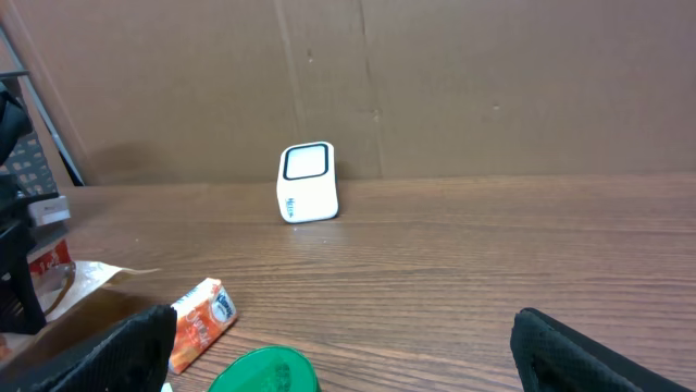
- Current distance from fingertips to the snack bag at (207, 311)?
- 286 millimetres
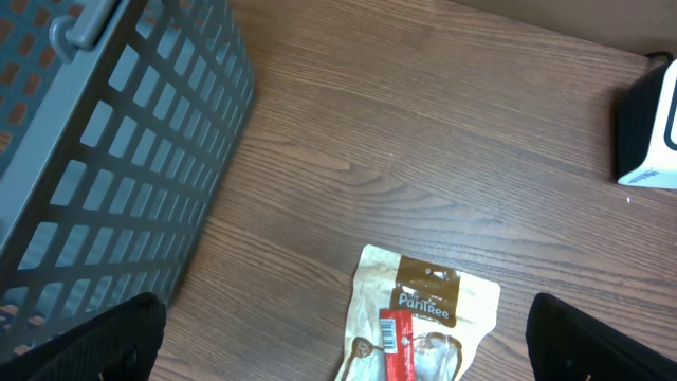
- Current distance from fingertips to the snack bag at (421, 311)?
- 289 millimetres
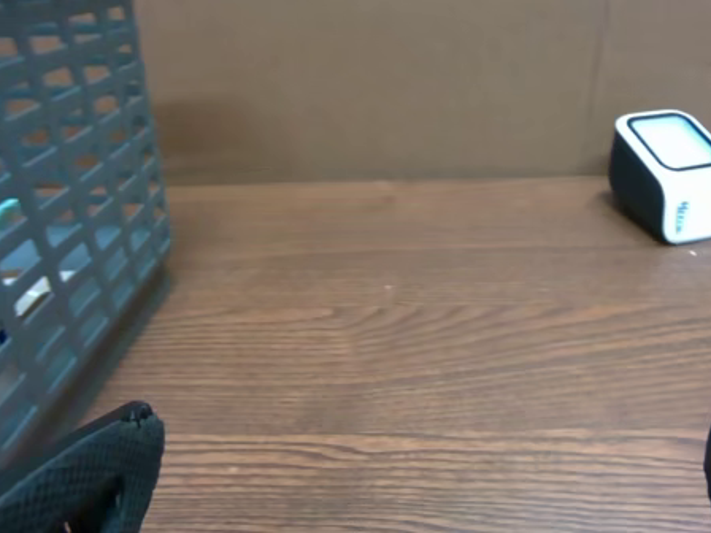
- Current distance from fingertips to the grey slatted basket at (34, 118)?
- 264 millimetres
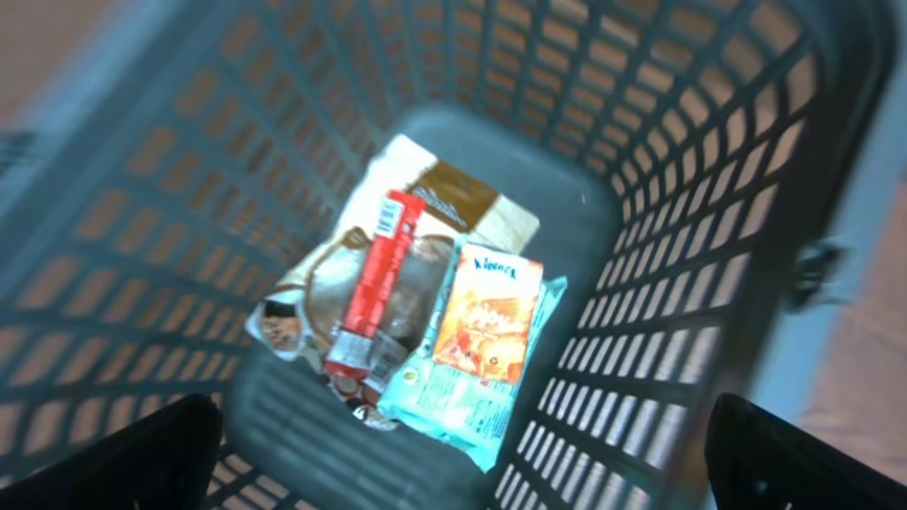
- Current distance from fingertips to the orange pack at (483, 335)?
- 177 millimetres
